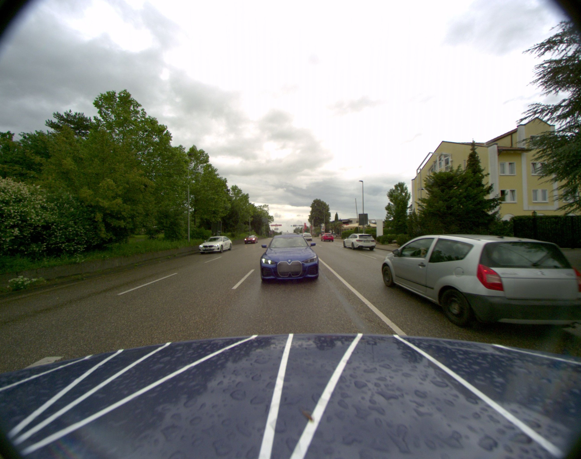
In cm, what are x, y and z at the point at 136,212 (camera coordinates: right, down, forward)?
(-822, -103, 1083)

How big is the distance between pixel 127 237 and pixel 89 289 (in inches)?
225

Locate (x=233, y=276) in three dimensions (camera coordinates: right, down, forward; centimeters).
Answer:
(-227, 175, 794)

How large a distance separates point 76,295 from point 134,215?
18.1ft

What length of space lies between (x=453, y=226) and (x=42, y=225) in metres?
21.1

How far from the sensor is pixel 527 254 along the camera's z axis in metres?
2.43

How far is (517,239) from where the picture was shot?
47.5 ft

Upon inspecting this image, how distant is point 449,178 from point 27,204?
21457mm

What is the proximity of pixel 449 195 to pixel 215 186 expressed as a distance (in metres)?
21.5

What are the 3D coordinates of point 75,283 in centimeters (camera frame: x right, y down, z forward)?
(-827, 198, 782)

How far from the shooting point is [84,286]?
743 cm

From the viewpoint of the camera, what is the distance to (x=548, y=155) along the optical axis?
29.4 ft

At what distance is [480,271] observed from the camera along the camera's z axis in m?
2.84

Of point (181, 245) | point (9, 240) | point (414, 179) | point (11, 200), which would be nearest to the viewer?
point (9, 240)

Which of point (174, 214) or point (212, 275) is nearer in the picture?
point (212, 275)

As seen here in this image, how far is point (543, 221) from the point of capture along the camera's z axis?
14.2 meters

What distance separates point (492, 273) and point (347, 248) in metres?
17.1

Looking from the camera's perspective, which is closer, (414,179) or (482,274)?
(482,274)

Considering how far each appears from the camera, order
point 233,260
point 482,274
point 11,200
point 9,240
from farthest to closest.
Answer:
point 233,260 > point 11,200 > point 9,240 > point 482,274

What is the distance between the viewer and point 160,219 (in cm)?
1674

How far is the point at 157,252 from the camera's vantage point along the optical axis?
13.5 metres

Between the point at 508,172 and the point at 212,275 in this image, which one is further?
the point at 508,172

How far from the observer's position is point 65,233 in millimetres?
8225
